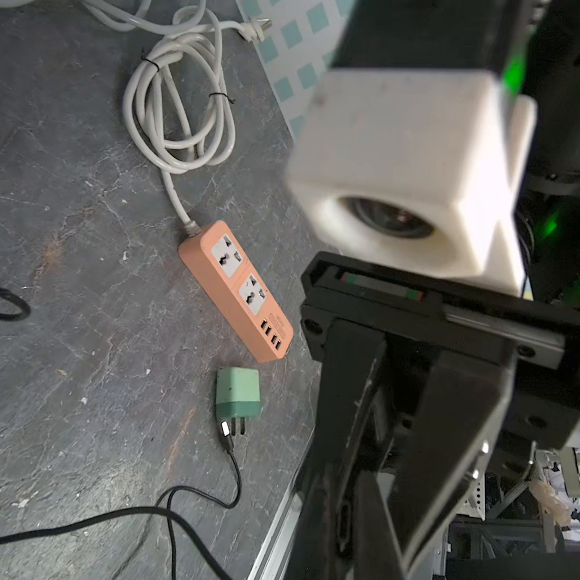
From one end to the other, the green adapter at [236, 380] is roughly 2.6 in.
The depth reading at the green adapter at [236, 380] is 14.8 in.
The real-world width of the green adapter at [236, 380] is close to 1.7 in.
